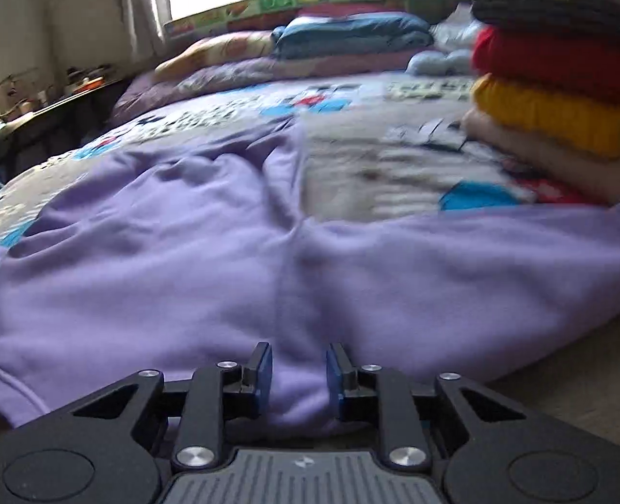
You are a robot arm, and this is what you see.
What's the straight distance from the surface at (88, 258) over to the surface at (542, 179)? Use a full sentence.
Taking depth into account, the surface at (88, 258) and the surface at (542, 179) are 42.0 cm apart.
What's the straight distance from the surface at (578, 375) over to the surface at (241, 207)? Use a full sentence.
Taking depth into account, the surface at (578, 375) and the surface at (241, 207) are 27.9 cm apart.
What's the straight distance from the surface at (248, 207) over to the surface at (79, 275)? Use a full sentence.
Taking depth into account, the surface at (248, 207) and the surface at (79, 275) are 15.7 cm apart.
